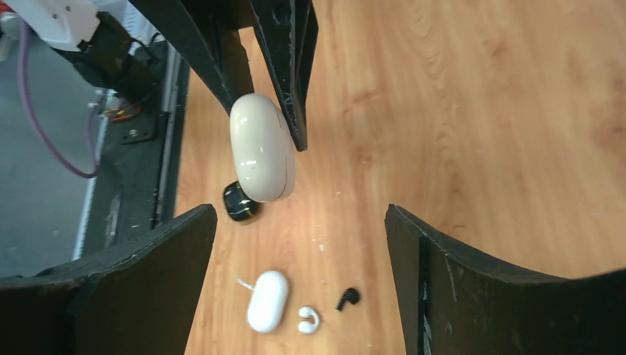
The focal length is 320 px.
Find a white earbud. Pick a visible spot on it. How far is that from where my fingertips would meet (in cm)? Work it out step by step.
Where the fingertips would meet: pixel (297, 214), depth: about 14.9 cm
White earbud: pixel (307, 327), depth: about 34.5 cm
Ahead = object depth - fingertip depth = 34.5 - 14.9 = 19.6 cm
Right of the fingertips: about 0.3 cm
Down from the fingertips: about 14.7 cm
Straight-line distance = sqrt(ahead^2 + right^2 + down^2) = sqrt(19.6^2 + 0.3^2 + 14.7^2) = 24.5 cm
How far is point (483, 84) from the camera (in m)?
0.398
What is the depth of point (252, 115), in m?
0.143
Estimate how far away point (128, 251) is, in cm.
9.2
